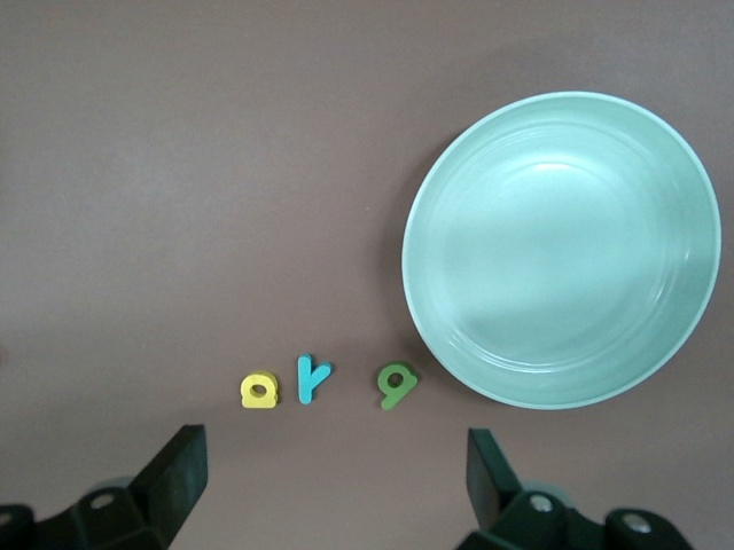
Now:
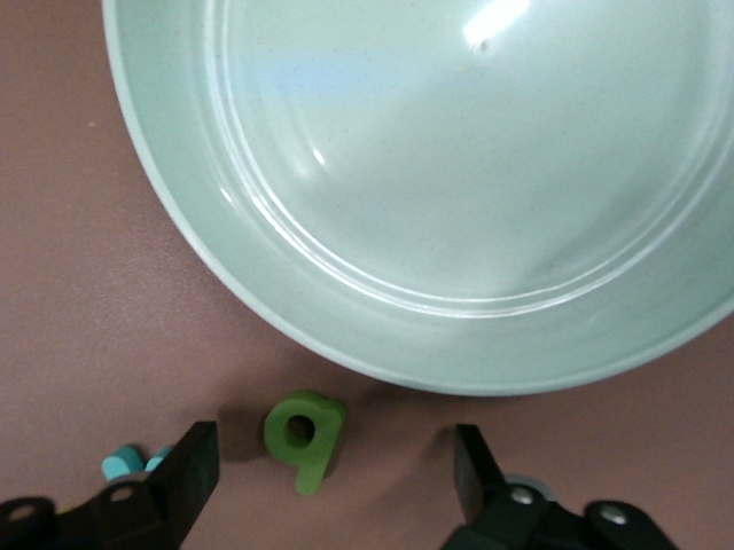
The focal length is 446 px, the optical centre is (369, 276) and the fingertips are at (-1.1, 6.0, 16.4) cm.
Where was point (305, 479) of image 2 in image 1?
[387, 402]
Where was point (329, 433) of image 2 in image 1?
[408, 386]
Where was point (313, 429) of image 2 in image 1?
[401, 381]
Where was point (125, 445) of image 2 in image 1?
[308, 353]
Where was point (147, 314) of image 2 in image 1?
[349, 282]
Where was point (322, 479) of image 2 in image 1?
[394, 405]
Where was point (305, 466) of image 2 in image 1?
[390, 396]
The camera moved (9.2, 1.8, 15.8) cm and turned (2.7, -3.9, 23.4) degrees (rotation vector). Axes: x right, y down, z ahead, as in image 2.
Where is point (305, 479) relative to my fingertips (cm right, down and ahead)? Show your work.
Match in image 1: (387, 402)
Lens distortion: small
With the camera's turn undone = (387, 402) rotated by (-2.7, 3.9, -23.4) degrees = (471, 401)
Shift in x = 471 - 305 = 166 px
Pixels from centre = 471 - 369 = 102 px
Depth = (focal length × move right - pixels from centre × move ahead) / shift = (446 × 9.2 - 102 × 15.8) / 166 = (4103.2 - 1611.6) / 166 = 2491.6 / 166 = 15.0 cm
Right of the camera = (x - centre x) × depth / focal length = (305 - 369) × 15.0 / 446 = -2.2 cm
Down from the camera = (y - centre y) × depth / focal length = (479 - 276) × 15.0 / 446 = 6.8 cm
Offset = (right, down, depth) - fingertips = (-2.2, 6.8, 15.0) - (-1.1, 6.0, 16.4) = (-1.1, 0.8, -1.4) cm
Is that point where the fingertips would close? yes
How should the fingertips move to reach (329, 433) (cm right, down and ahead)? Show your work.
Match in image 1: (408, 386)
Lens distortion: small
With the camera's turn undone = (408, 386) rotated by (-2.7, 3.9, -23.4) degrees = (485, 378)
Shift in x = 485 - 329 = 156 px
Pixels from centre = 485 - 369 = 116 px
Depth = (focal length × move right - pixels from centre × move ahead) / shift = (446 × 9.2 - 116 × 15.8) / 156 = (4103.2 - 1832.8) / 156 = 2270.4 / 156 = 14.6 cm
Right of the camera = (x - centre x) × depth / focal length = (329 - 369) × 14.6 / 446 = -1.3 cm
Down from the camera = (y - centre y) × depth / focal length = (433 - 276) × 14.6 / 446 = 5.1 cm
Offset = (right, down, depth) - fingertips = (-1.3, 5.1, 14.6) - (-1.1, 6.0, 16.4) = (-0.2, -0.9, -1.8) cm
Is that point where the fingertips would close? maybe
